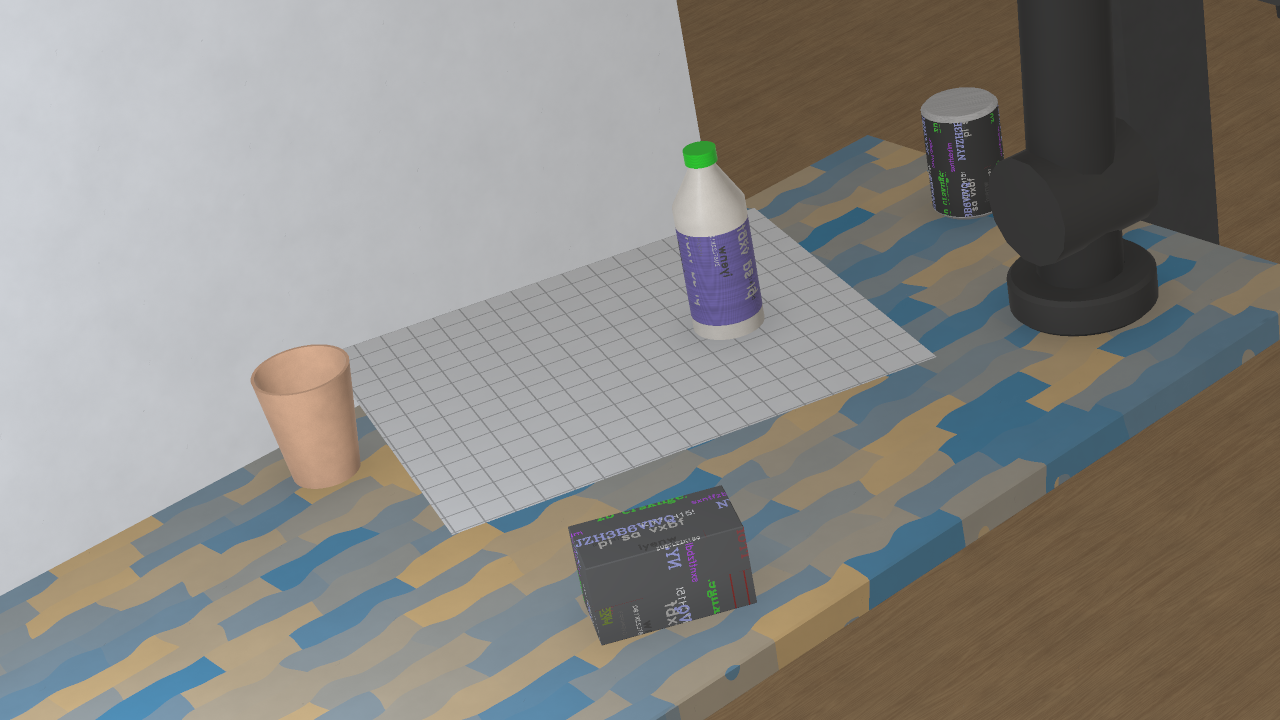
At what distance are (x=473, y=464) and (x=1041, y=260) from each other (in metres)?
0.53

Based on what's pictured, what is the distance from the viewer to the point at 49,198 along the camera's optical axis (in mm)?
2452

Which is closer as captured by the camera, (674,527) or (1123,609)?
(674,527)

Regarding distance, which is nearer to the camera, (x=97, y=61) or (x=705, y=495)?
(x=705, y=495)

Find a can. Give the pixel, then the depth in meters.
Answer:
(961, 150), 2.449 meters

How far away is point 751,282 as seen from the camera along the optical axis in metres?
2.35

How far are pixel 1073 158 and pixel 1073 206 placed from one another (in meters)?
0.04

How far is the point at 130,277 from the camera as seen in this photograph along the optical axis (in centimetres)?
253.3

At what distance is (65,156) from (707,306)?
63.5 centimetres

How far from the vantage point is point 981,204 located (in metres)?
2.48

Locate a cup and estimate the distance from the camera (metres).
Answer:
[311,412], 2.202 metres

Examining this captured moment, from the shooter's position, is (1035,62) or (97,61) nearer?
(1035,62)

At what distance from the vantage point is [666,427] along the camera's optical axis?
7.352ft

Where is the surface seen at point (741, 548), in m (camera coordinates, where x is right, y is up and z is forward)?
(0.077, -0.144, 1.960)

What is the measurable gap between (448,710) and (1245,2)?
3151 millimetres

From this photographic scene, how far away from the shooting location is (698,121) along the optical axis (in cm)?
462.8

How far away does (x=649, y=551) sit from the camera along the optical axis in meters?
1.94

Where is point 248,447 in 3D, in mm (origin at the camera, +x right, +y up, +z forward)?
(-409, -91, 2682)

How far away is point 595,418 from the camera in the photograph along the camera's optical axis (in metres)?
2.27
